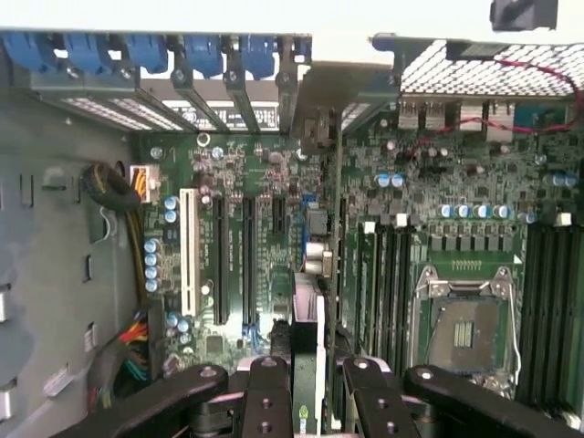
Is point (396, 400) set back farther from the camera than the blue slot clips near (146, 55)? Answer yes or no.
no
What distance separates the motherboard near (246, 237) from the camera?
approx. 248 millimeters
